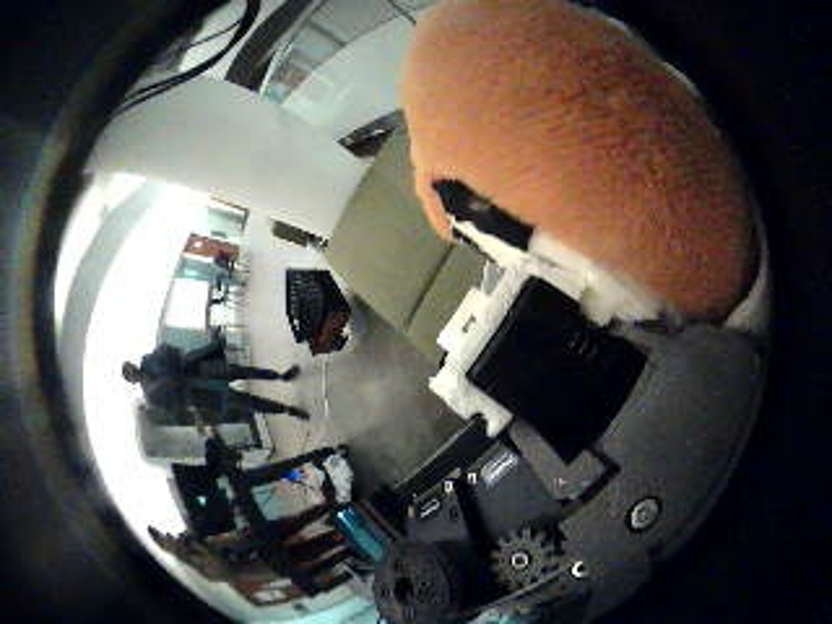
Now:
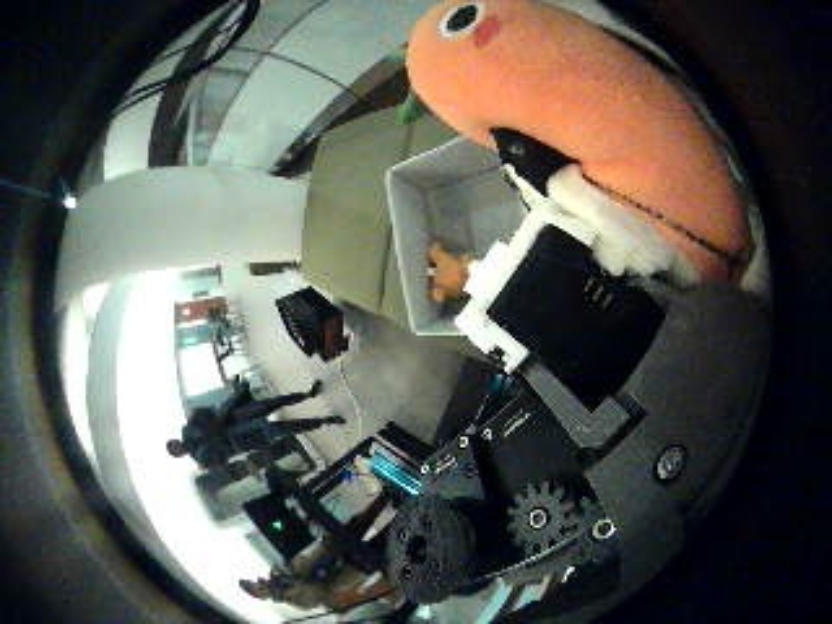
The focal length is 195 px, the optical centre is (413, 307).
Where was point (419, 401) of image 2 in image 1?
[396, 432]
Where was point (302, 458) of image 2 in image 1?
[251, 433]
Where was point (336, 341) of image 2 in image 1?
[332, 337]
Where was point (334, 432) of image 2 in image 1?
[292, 424]
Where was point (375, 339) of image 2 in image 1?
[373, 349]
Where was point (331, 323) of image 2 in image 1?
[334, 316]
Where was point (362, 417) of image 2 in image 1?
[327, 421]
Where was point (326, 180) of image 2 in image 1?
[392, 165]
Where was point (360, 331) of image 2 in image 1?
[361, 335]
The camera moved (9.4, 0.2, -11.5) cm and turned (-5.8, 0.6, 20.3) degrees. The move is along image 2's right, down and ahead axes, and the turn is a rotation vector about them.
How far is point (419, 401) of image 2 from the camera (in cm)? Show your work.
Match in image 1: (396, 432)
Lens distortion: too large to triangulate
Depth ~ 122.6 cm
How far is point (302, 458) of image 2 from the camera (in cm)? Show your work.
Match in image 1: (251, 433)
Lens distortion: too large to triangulate
Depth ~ 300.5 cm
